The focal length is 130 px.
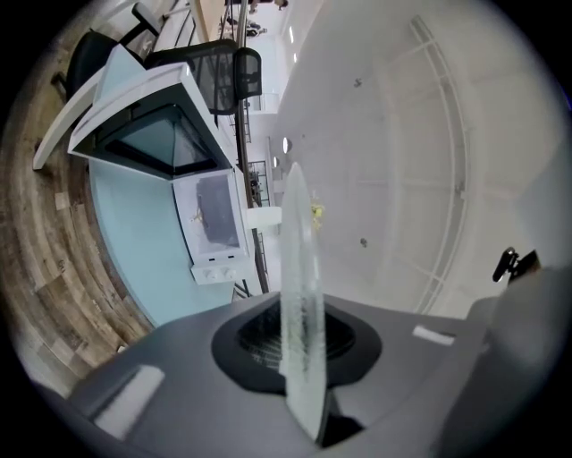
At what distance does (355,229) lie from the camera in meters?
3.44

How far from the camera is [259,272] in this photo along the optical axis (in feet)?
4.37

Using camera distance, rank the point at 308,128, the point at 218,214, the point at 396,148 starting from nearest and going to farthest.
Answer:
the point at 218,214
the point at 396,148
the point at 308,128

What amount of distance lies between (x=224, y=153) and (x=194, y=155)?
8.3 cm

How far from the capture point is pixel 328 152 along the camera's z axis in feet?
11.61

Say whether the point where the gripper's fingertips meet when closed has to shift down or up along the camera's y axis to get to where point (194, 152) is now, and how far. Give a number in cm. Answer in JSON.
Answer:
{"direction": "up", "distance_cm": 23.5}

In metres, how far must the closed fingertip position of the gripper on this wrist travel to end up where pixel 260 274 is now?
1.34

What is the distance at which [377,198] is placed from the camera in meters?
2.62

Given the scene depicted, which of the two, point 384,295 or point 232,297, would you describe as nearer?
point 232,297

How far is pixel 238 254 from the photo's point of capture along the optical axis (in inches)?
19.82

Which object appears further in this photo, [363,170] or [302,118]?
[302,118]

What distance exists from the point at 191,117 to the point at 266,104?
245.00 inches

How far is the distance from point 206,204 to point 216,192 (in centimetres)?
5.9

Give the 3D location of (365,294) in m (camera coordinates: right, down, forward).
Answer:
(2.052, 1.798, 3.084)

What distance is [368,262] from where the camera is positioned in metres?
3.14

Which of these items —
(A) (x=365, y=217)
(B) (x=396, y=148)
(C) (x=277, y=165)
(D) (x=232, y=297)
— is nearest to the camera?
(D) (x=232, y=297)

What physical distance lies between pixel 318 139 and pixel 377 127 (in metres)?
1.94

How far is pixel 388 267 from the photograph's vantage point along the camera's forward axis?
2566mm

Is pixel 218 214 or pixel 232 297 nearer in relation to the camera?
pixel 218 214

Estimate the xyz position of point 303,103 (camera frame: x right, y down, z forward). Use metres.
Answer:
(0.473, -4.019, 3.442)

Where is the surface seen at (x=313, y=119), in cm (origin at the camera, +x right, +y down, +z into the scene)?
(75.1, -332.0, 346.5)

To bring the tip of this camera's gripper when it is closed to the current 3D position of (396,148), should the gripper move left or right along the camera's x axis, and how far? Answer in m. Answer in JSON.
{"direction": "right", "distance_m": 1.997}

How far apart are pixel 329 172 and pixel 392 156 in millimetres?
1953

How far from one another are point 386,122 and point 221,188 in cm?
315.8

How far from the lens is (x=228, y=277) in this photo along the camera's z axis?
47.3 cm

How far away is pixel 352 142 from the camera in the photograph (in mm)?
2763

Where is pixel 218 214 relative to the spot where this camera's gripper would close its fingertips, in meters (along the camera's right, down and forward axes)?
(-0.263, -0.101, 0.346)
